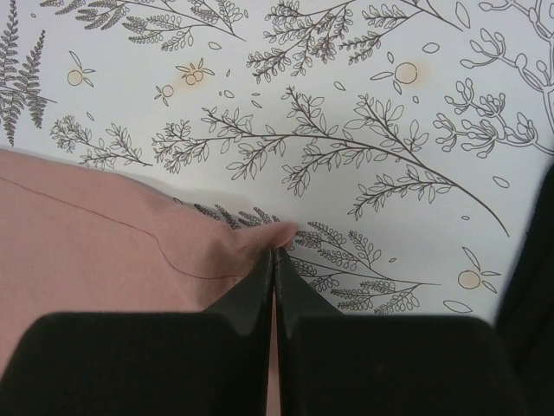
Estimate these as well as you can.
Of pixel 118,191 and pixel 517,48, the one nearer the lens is pixel 517,48.
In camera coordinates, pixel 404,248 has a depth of 0.14 m.
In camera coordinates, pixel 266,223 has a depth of 0.15 m.
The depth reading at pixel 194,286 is 0.16 m.
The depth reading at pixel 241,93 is 0.16 m.
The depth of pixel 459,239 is 0.14 m.
